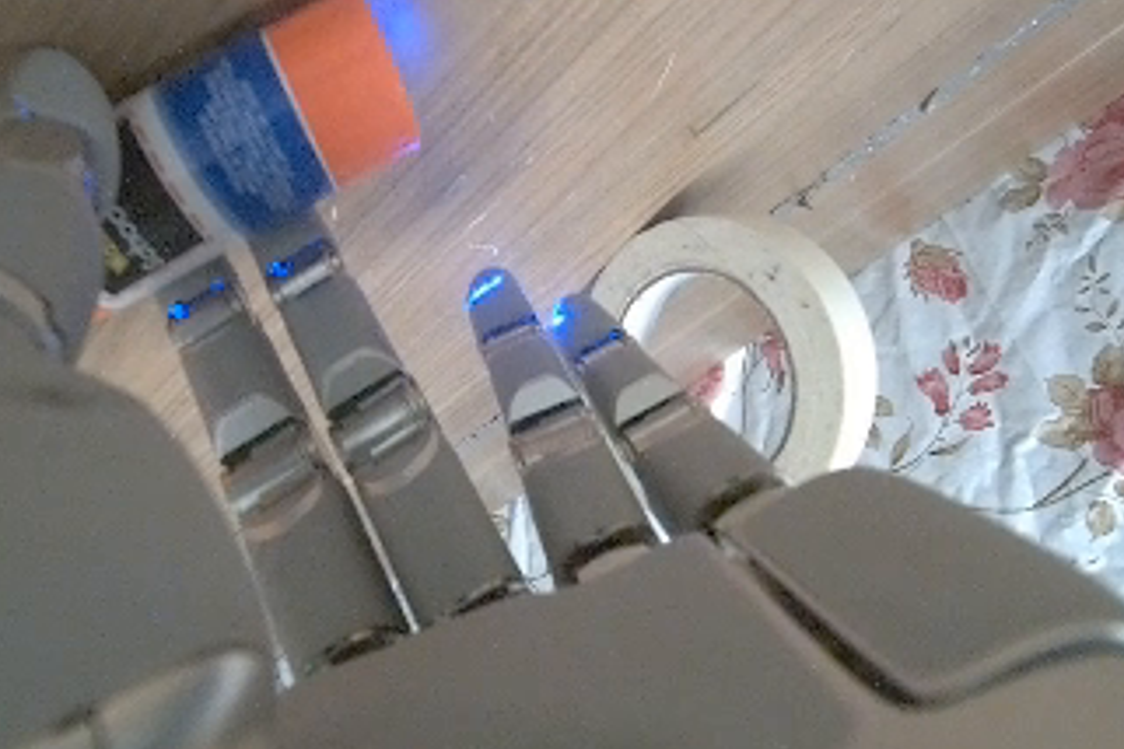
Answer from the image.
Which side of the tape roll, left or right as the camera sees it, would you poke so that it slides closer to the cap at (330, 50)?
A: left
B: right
B
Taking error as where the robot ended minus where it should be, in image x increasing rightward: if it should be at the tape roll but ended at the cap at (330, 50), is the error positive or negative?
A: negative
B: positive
A
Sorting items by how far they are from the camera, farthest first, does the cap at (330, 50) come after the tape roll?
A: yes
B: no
A
